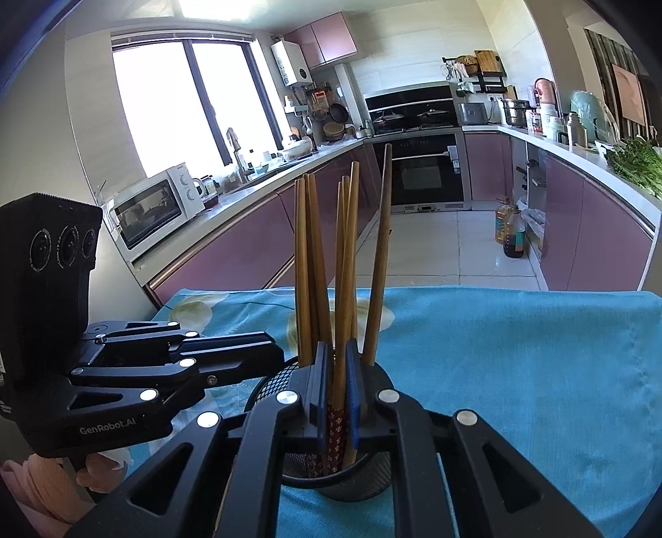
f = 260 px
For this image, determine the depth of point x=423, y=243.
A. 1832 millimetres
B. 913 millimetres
A. 1832 millimetres
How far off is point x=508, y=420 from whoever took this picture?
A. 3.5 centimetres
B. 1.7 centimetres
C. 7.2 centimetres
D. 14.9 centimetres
D. 14.9 centimetres
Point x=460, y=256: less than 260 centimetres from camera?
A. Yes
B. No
A. Yes
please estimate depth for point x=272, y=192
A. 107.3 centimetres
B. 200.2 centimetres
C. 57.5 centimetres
A. 107.3 centimetres
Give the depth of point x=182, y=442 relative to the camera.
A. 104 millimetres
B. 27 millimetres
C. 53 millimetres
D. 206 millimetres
C. 53 millimetres
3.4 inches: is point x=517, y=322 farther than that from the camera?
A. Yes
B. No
A. Yes
